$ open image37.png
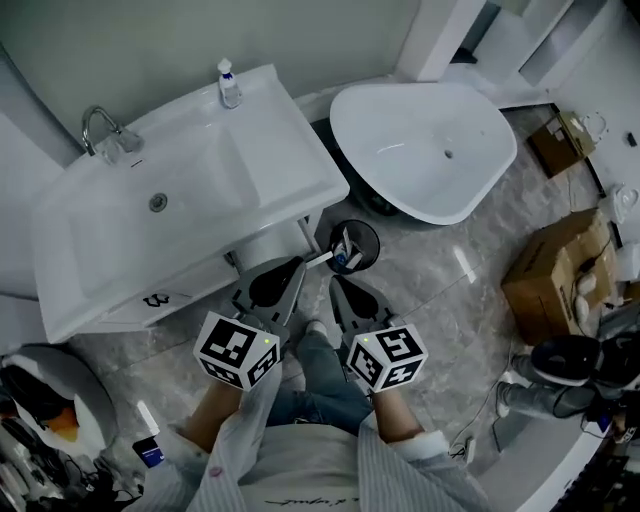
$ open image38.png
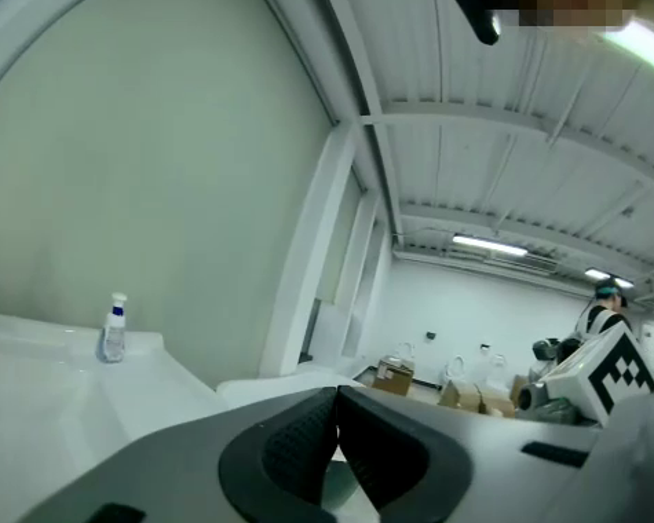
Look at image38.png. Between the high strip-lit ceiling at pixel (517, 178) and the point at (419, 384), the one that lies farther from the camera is the point at (419, 384).
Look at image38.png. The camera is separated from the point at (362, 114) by 1.58 m.
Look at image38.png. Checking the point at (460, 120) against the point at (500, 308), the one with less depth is the point at (460, 120).
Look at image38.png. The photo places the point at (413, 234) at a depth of 3.45 m.
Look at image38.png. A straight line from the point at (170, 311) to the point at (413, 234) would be 3.53 m long.
